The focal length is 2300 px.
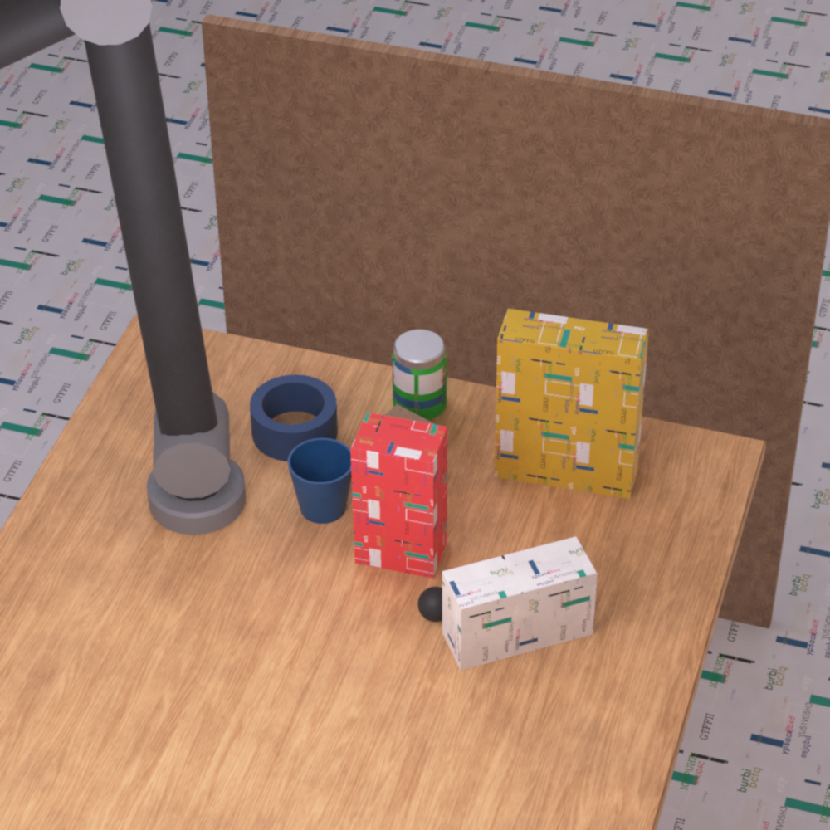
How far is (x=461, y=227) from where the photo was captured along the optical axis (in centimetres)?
314.2

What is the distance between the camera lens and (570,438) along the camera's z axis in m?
2.69

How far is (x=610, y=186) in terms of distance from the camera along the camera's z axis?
3.02 meters

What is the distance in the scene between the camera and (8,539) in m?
2.69

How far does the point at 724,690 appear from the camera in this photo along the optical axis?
3.38 metres

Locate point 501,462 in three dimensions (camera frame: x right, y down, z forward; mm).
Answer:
(103, 57, 2741)

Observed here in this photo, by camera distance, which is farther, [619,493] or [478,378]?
[478,378]

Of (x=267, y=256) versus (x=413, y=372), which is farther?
(x=267, y=256)

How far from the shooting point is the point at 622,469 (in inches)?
106.42

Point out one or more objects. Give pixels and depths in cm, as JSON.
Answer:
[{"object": "ball", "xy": [431, 603], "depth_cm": 256.2}, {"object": "box", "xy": [569, 402], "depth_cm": 265.2}]

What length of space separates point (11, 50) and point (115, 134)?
145 mm

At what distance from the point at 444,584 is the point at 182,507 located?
1.157 ft

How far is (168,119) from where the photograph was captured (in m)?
4.47

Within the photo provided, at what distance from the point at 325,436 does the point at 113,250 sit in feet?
4.89

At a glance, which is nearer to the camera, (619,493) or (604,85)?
(619,493)

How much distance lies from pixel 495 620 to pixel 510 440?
0.29 meters

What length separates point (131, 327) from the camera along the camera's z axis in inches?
117.00

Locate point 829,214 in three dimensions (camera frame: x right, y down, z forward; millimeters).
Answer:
(532, -257, 2950)
